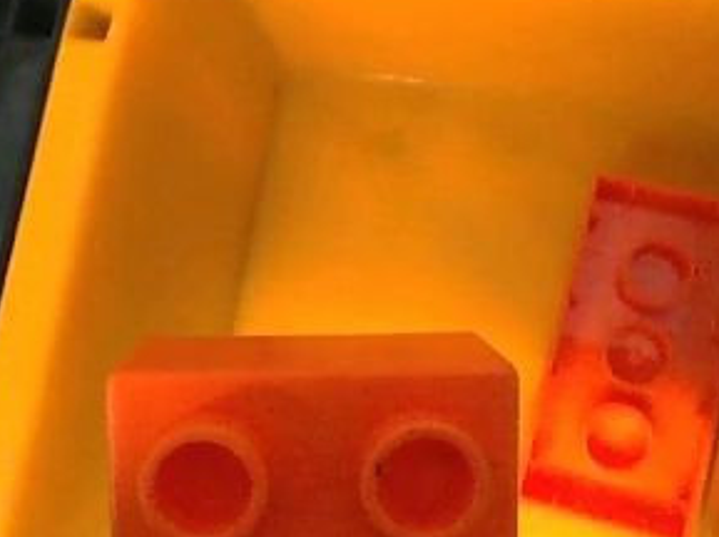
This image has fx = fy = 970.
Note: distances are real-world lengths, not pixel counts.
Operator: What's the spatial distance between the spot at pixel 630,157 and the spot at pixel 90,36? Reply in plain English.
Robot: I get 0.111 metres.
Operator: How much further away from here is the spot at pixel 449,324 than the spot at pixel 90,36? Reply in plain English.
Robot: Approximately 0.058 metres.
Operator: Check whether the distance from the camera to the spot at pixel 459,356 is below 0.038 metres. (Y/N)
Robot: N
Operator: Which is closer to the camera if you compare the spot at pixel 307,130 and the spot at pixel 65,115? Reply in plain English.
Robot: Closer: the spot at pixel 65,115
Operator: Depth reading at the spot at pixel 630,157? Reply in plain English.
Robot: The depth is 0.198 metres.
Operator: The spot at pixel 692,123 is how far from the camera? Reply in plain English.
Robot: About 0.190 metres.
